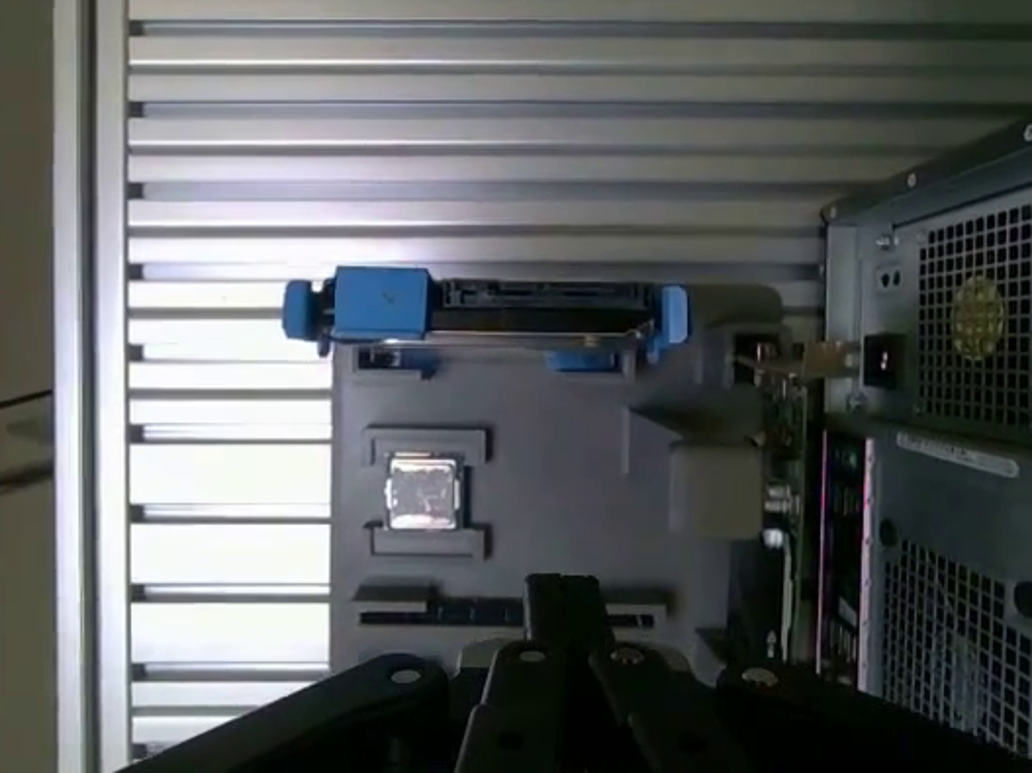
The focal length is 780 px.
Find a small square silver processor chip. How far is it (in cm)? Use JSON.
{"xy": [422, 484], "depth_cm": 35.9}
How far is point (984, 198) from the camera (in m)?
0.272
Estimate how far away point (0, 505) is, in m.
1.186
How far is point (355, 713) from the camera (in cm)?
9.9
